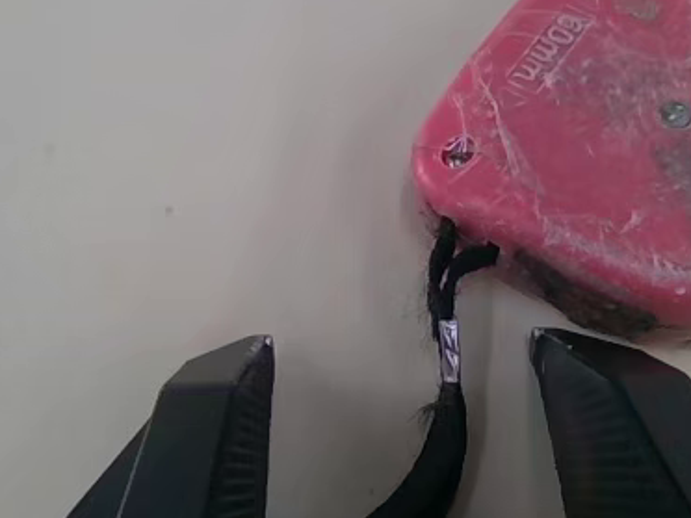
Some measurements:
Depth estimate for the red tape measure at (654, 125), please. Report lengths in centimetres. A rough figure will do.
about 10 cm
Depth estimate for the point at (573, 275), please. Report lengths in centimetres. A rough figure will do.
about 10 cm
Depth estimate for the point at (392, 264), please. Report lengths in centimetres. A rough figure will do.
about 11 cm
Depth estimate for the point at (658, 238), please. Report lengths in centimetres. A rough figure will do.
about 9 cm
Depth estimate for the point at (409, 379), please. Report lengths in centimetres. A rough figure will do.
about 10 cm
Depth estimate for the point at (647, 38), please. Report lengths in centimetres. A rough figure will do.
about 11 cm
